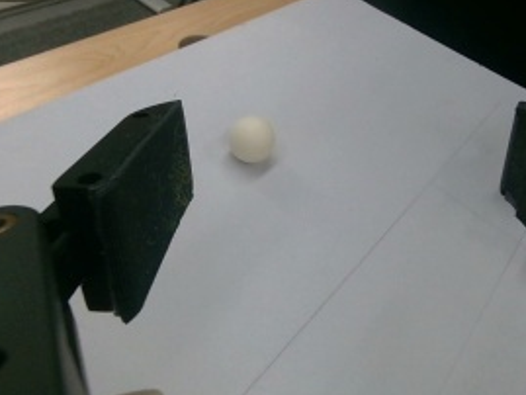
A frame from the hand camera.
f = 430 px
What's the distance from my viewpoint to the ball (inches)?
That's 13.7 in.
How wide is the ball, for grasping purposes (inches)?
1.4 in
